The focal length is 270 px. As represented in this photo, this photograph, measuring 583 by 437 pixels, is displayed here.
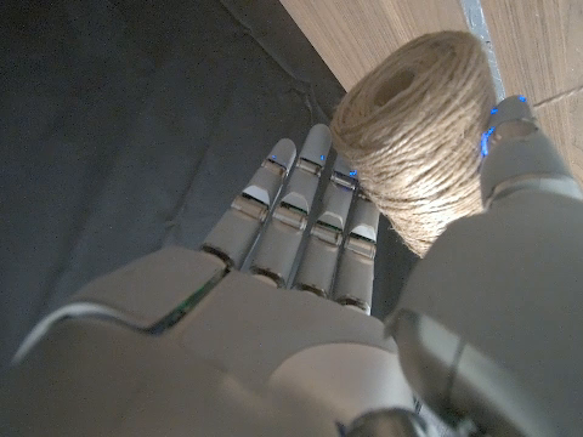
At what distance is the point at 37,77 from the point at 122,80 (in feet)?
0.248

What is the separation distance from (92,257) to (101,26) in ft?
0.842

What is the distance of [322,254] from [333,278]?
1.1 cm

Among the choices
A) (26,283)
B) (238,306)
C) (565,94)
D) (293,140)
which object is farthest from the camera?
(293,140)

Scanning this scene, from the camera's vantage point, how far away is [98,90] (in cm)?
35.8

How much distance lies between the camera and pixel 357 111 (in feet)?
0.377

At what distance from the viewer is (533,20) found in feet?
0.846

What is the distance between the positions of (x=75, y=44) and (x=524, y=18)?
0.491 m

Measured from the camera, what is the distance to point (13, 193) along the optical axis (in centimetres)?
34.2

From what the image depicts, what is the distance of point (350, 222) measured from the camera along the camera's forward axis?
127 mm

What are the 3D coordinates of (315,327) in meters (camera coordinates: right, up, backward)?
(0.006, -0.026, -0.069)

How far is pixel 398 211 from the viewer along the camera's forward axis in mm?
119

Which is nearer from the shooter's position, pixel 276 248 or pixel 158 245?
pixel 276 248

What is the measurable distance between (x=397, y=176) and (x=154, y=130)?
1.208 feet

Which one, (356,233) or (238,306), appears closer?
(238,306)

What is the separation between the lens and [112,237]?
38.6 centimetres

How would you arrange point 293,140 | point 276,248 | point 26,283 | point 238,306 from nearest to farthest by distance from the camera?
1. point 238,306
2. point 276,248
3. point 26,283
4. point 293,140

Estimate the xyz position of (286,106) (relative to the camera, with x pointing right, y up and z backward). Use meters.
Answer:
(-0.006, 0.173, -0.462)

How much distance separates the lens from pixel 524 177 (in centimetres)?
6.4

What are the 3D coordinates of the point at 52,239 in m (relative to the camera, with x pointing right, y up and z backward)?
(-0.281, -0.024, -0.362)

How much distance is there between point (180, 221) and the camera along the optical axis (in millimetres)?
418

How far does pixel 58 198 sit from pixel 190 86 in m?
0.202

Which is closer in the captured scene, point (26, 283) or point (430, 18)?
point (430, 18)
